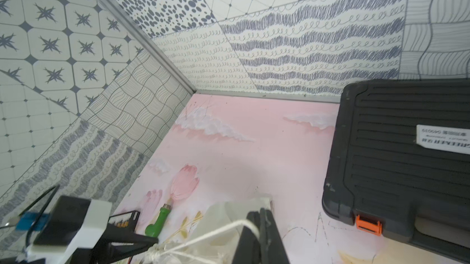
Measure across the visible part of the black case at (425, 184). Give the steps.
True size: about 27.0 cm
Edge pixels: (425, 80), (425, 249)
Size in the image = 249 - 80 = 169 px
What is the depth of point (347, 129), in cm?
37.8
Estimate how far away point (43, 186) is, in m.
0.555
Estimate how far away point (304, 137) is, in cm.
50.1
